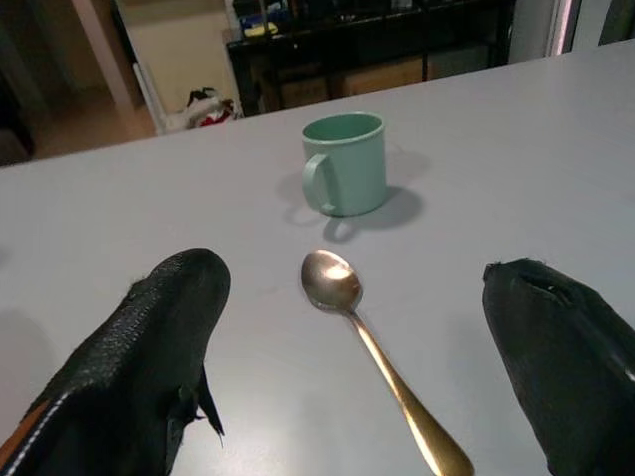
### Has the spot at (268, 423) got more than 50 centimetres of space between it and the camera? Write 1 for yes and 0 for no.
0

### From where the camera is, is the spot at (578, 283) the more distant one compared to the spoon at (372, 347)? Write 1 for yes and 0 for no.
0

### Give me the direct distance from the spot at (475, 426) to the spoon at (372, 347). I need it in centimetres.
7.3

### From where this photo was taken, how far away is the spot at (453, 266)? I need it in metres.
0.305

